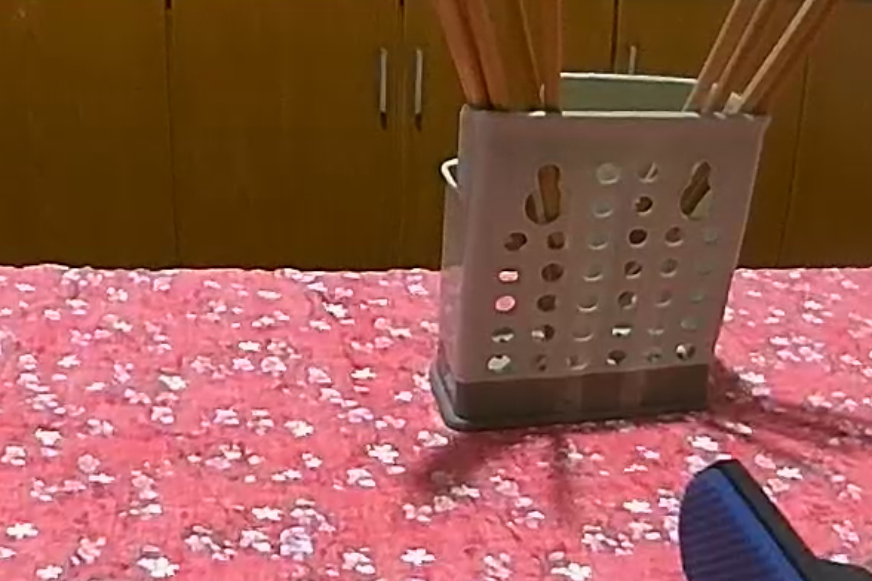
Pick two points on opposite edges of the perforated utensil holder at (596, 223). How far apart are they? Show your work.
Physical size ~ 15.5 cm
Edges: (589, 420), (609, 75)
Size in pixels = sqrt((609 - 589)**2 + (420 - 75)**2) = 346 px
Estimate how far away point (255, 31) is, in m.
1.460
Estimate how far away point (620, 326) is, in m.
0.383
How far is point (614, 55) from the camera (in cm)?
150.4
